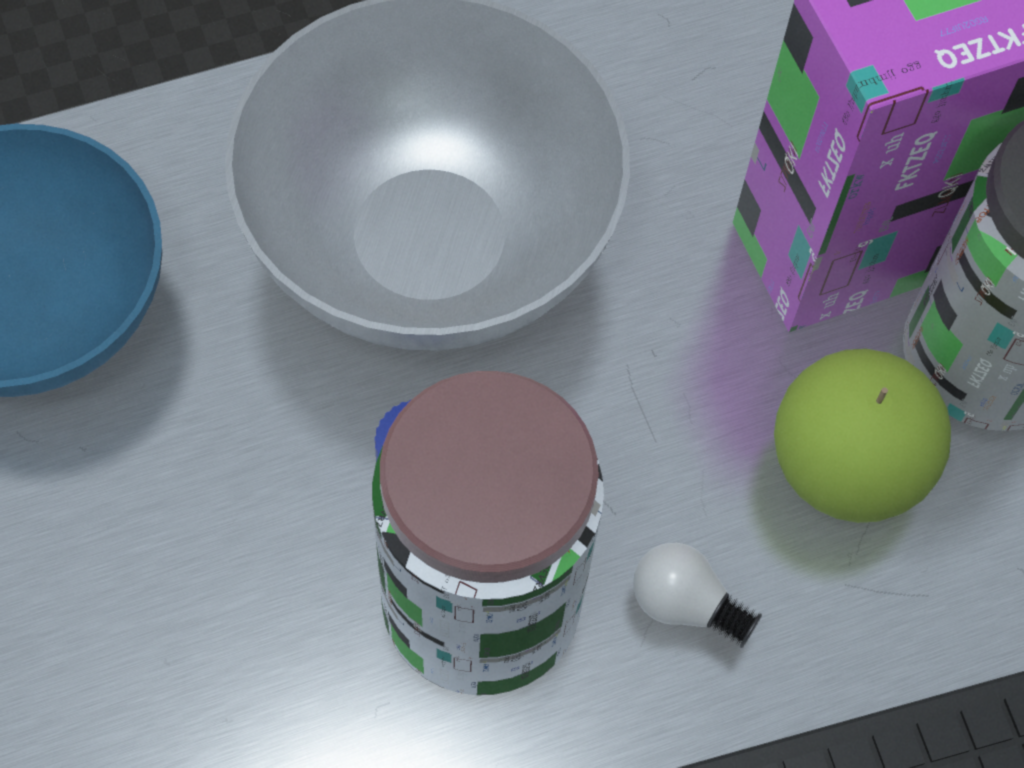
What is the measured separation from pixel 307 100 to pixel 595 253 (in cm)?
16.1

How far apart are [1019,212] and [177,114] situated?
15.59 inches

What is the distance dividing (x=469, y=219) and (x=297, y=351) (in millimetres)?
101

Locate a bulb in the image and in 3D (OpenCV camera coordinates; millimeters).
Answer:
(689,592), at (71, 84, 735)

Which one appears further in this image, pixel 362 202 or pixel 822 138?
pixel 362 202

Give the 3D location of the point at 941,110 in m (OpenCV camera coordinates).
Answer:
(0.161, -0.103, 0.686)

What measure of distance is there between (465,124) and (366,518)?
0.196 m

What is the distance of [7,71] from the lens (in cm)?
189.3

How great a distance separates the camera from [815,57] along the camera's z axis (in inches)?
27.40

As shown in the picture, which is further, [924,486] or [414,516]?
[924,486]

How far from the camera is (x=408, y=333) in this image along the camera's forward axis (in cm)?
73.8

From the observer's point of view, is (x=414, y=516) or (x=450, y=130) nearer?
(x=414, y=516)

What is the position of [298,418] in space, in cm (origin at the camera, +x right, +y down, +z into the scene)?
(-9.3, 1.5, 79.6)

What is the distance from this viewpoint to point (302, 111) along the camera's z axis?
0.823m

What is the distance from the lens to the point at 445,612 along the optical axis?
0.653 metres

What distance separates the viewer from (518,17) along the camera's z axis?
80.9 centimetres

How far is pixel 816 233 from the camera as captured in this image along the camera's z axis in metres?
0.752

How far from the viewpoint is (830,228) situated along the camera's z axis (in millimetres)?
741
